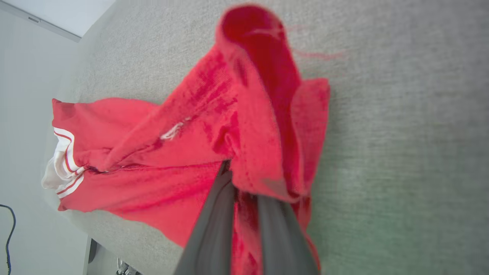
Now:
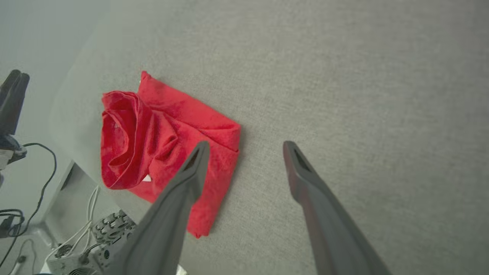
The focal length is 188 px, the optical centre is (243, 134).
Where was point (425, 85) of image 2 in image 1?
out of view
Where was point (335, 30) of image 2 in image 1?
out of view
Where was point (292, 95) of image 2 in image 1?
[190, 32]
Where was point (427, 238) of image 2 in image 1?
[406, 87]
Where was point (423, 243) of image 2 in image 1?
[404, 97]
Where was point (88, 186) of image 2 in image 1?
[110, 253]
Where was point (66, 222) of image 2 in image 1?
out of view
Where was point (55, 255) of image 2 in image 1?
out of view
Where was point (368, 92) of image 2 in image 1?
out of view
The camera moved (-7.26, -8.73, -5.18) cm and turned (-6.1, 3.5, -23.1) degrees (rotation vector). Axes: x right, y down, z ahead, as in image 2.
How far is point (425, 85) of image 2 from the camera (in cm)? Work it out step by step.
Match in image 1: out of view, so can't triangulate
Estimated depth ≈ 17.5 cm
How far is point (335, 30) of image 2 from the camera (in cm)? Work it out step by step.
Match in image 1: out of view, so can't triangulate
Estimated depth ≈ 22.6 cm
